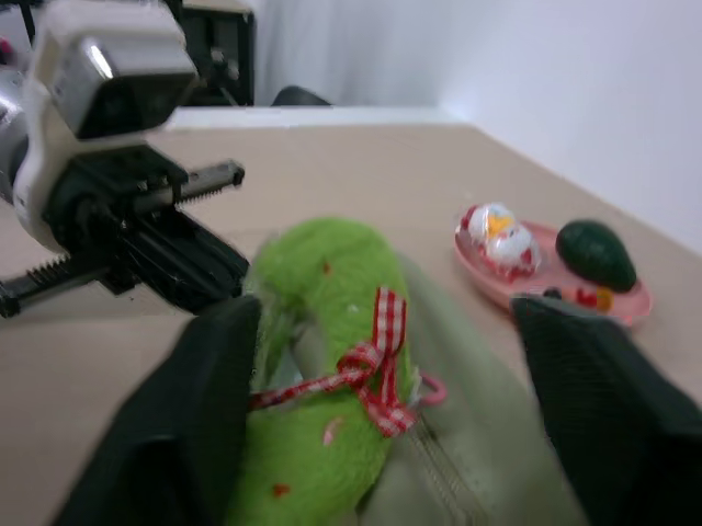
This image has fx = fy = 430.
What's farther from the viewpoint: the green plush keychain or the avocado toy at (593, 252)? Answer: the avocado toy
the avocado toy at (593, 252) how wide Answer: 5.7 cm
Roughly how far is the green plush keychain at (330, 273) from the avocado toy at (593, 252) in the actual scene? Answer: 40.2 cm
